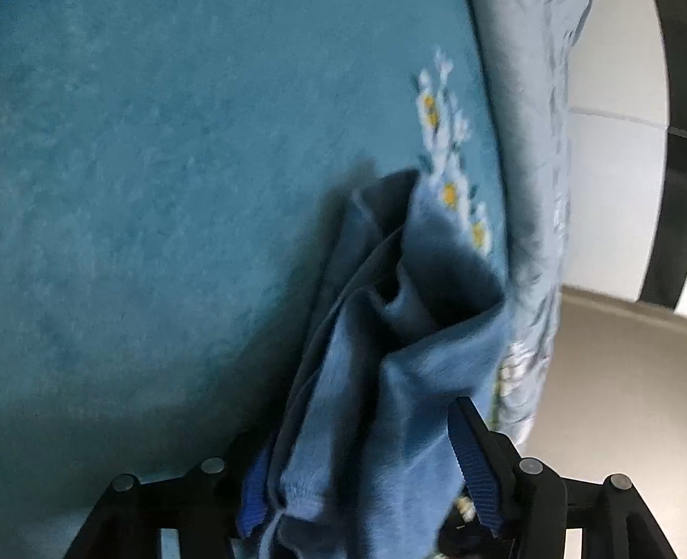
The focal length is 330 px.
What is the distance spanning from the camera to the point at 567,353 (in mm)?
1791

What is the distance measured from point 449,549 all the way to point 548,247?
1.418ft

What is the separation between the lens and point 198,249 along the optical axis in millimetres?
99

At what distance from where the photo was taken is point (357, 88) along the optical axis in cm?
14.5

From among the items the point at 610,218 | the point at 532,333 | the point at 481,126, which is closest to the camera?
the point at 481,126

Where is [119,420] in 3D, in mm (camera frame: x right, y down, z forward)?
(-73, 42, 80)

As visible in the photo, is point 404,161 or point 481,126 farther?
point 481,126

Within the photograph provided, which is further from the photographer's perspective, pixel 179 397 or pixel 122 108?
pixel 179 397

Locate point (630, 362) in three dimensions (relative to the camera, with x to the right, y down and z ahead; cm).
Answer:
(194.3, 50.2, 153.0)

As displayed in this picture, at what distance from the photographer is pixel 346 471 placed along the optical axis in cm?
10.7

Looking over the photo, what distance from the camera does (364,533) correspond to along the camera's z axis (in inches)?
3.58

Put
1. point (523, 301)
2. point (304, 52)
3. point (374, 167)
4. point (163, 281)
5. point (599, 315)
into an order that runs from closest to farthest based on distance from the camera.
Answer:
1. point (163, 281)
2. point (304, 52)
3. point (374, 167)
4. point (523, 301)
5. point (599, 315)

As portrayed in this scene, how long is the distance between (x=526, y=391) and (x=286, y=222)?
68.7 cm

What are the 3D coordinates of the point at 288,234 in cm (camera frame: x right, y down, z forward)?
(-2.2, -1.8, 12.9)

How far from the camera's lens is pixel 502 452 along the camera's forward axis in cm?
7.5

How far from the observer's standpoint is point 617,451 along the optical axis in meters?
1.236

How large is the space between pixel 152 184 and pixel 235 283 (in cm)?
4.6

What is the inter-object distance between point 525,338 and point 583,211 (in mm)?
1236

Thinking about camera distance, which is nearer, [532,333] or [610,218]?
[532,333]

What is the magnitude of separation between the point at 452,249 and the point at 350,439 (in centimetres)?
8.8

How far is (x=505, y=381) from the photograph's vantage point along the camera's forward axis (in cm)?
55.2

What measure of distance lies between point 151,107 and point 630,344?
8.588 feet

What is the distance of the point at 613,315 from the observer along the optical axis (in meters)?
1.832
